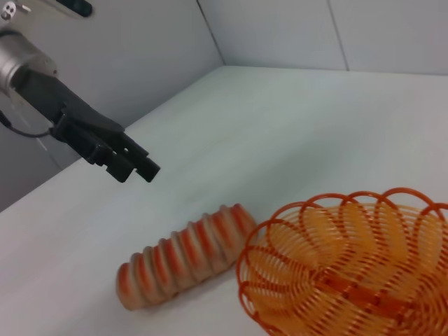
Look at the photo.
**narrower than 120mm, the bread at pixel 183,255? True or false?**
true

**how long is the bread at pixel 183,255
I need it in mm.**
142

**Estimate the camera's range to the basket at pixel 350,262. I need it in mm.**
329

